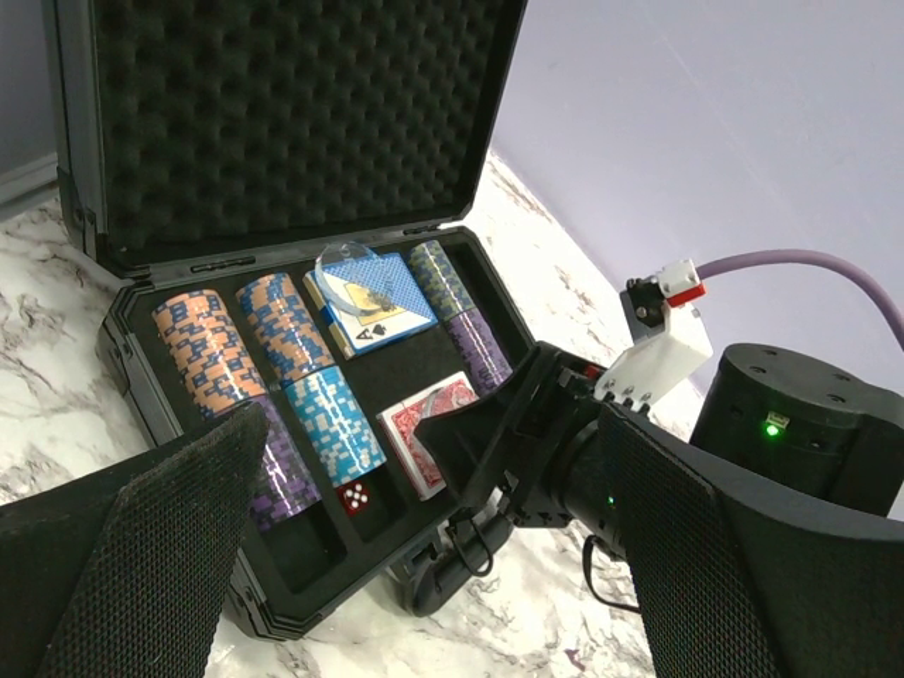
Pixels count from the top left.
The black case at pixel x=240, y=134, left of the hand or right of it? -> left
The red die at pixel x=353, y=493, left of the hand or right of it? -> left
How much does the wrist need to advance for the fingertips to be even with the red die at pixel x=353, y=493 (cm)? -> 6.8
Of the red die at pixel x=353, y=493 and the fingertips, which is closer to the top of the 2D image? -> the fingertips
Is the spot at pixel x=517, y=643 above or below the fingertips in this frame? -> below
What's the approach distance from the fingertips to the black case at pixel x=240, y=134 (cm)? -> 23.1
